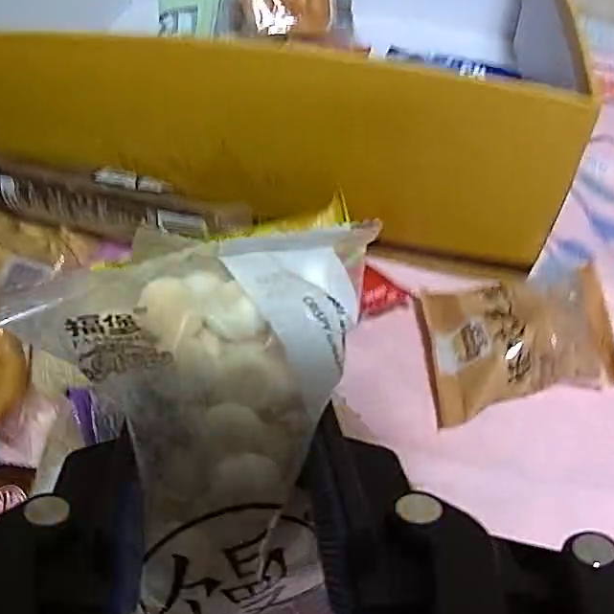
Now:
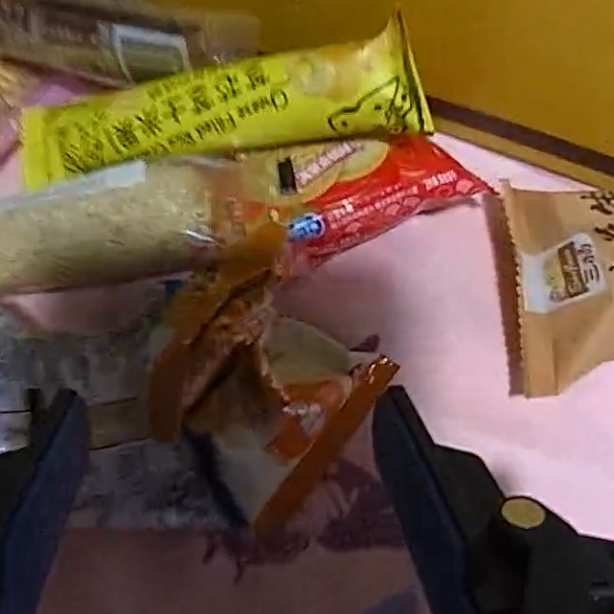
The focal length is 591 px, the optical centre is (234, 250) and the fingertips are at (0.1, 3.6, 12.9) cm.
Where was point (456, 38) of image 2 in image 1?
[383, 200]
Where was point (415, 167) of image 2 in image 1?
[359, 288]
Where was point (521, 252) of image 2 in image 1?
[435, 335]
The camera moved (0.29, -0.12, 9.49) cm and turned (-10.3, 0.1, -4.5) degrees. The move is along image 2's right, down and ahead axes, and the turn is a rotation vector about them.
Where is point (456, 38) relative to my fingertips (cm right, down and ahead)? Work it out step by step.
Same point in image 1: (383, 200)
Lens distortion: too large to triangulate
Depth ≈ 15.5 cm
Right of the camera ≈ 6.4 cm
Down from the camera ≈ -6.2 cm
Offset = (right, down, depth) - fingertips = (6.4, -6.2, 15.5) - (0.1, 3.6, 12.9) = (6.3, -9.8, 2.6) cm
Between the fingers? no
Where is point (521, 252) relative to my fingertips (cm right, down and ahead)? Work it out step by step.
Same point in image 1: (435, 335)
Lens distortion: too large to triangulate
Depth ≈ 15.9 cm
Right of the camera ≈ 8.4 cm
Down from the camera ≈ 0.0 cm
Offset = (right, down, depth) - fingertips = (8.4, 0.0, 15.9) - (0.1, 3.6, 12.9) = (8.3, -3.6, 3.0) cm
Between the fingers? no
